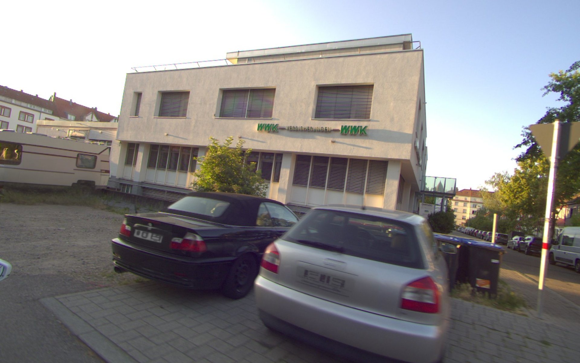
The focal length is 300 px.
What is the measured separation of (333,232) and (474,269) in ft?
14.5

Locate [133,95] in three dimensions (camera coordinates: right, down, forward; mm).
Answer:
(-11230, -6480, 21262)

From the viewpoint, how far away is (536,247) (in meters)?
24.5

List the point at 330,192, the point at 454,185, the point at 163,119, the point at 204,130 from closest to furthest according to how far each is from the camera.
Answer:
the point at 330,192
the point at 204,130
the point at 163,119
the point at 454,185

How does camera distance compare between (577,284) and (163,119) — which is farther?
(163,119)

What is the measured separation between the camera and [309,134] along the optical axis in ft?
49.6

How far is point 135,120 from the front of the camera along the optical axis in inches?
820

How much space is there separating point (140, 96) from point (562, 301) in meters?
24.1

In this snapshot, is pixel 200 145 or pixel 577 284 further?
pixel 200 145

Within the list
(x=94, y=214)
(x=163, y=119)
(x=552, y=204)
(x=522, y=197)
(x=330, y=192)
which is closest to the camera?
(x=94, y=214)

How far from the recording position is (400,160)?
13.4 metres

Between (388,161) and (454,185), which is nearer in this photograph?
(388,161)

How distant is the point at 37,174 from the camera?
1272 centimetres

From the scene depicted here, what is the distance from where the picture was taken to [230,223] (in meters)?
3.91

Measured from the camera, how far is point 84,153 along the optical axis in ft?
47.8

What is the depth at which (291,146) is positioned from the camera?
15.5 metres

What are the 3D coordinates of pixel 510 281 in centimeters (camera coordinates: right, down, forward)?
(648, 260, 880)

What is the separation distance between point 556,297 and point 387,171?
7821mm

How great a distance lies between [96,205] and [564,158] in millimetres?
14947

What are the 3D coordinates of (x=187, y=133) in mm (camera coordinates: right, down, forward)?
(-6513, -3400, 18680)

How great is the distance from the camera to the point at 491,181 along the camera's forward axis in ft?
216

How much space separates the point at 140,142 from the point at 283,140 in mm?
11027

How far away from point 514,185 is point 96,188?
42281 millimetres
